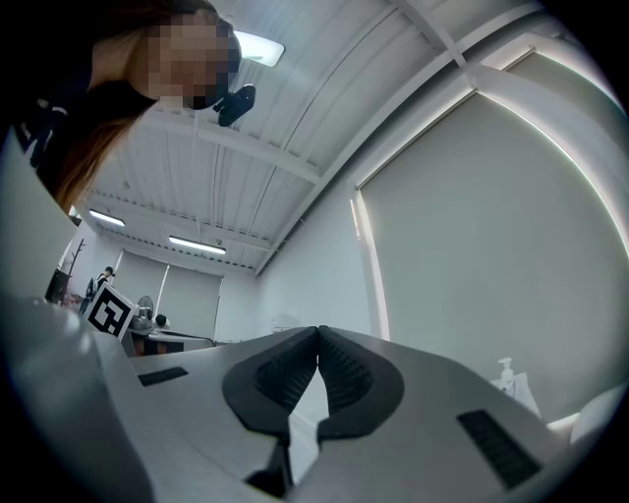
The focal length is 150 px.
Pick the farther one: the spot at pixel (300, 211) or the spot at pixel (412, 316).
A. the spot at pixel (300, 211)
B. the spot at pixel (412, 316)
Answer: A
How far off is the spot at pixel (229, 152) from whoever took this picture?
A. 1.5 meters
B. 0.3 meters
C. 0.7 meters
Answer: A
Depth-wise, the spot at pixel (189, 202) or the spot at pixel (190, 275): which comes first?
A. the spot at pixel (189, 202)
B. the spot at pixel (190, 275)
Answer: A
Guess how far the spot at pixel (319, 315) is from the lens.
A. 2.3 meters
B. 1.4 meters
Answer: B
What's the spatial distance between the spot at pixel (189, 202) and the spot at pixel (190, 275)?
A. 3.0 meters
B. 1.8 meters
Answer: A
